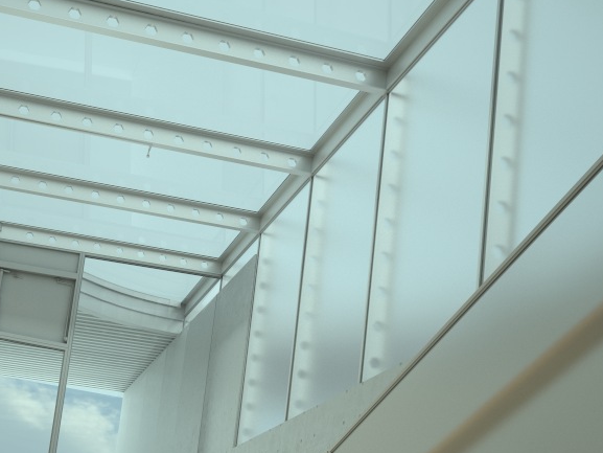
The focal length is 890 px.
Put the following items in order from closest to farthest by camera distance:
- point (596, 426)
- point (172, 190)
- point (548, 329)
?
point (596, 426)
point (548, 329)
point (172, 190)

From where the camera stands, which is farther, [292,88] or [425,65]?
[292,88]

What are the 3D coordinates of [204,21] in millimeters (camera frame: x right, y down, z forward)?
(-790, -1560, 7699)

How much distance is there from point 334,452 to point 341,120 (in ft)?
20.4

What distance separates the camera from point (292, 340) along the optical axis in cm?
902

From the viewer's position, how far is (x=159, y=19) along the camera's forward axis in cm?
765

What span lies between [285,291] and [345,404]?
2.58 m

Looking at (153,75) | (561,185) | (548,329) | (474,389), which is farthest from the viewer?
(153,75)

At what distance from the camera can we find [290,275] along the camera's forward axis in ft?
31.6

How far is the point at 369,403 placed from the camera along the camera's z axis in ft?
22.2

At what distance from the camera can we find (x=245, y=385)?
1027 centimetres

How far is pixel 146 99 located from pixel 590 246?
7167 millimetres

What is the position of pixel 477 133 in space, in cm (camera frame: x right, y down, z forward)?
(115, -57, 640)

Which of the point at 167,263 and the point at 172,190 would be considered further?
the point at 167,263

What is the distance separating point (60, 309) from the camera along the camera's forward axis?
11.7m

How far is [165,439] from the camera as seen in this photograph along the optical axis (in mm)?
11493

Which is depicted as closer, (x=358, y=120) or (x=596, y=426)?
(x=596, y=426)

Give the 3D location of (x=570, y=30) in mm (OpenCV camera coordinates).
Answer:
(1494, -1034, 5656)

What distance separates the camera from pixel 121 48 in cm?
809

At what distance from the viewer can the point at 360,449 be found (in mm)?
2940

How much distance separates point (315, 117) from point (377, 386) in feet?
10.6

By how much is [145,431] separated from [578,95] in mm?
7757

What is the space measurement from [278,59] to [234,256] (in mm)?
4552
